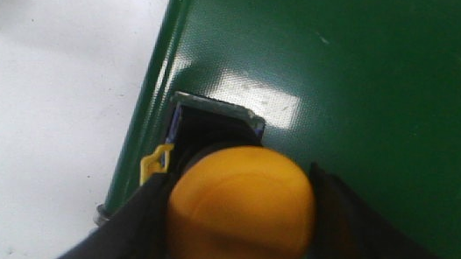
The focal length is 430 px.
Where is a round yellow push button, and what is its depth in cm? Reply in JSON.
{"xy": [242, 208], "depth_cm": 10.4}
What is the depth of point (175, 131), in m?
0.147
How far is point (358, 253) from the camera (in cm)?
8.7
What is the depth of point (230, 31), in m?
0.183
